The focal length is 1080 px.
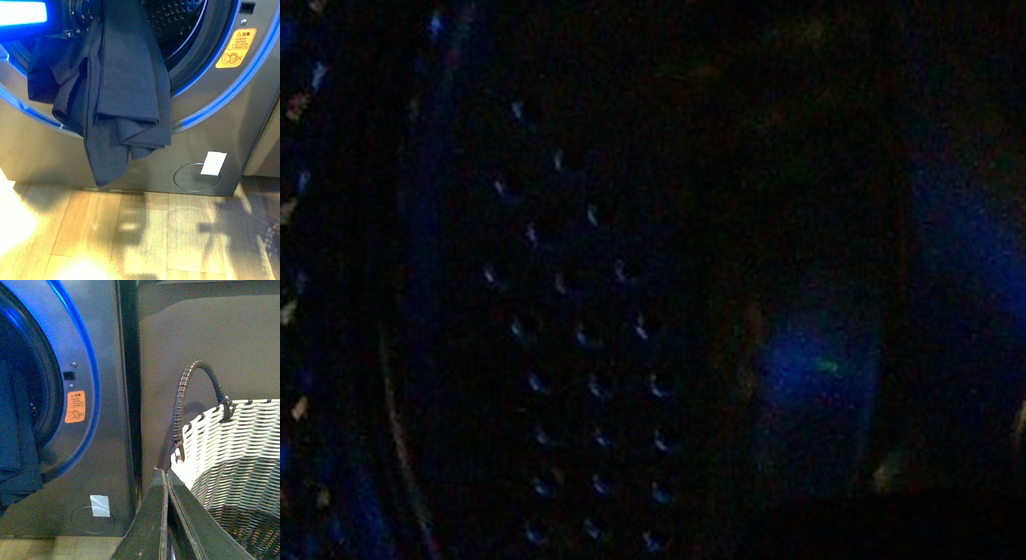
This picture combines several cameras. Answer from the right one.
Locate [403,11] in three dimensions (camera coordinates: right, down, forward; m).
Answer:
(-0.071, -0.076, 0.329)

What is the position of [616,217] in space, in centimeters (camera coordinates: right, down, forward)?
(-1.1, -1.9, 35.0)

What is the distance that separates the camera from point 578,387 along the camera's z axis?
35.6 cm

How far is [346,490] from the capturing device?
0.342 meters

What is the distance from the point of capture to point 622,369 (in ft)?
1.151

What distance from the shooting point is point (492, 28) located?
1.120 feet

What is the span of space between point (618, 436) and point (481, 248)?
0.075 meters

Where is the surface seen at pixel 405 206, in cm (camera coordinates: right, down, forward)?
(-7.6, -2.2, 35.1)

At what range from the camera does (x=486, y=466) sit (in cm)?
36.7

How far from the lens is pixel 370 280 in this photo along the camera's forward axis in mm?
349

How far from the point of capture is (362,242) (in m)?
0.345

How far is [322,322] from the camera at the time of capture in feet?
1.104

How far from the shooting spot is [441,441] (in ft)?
1.197
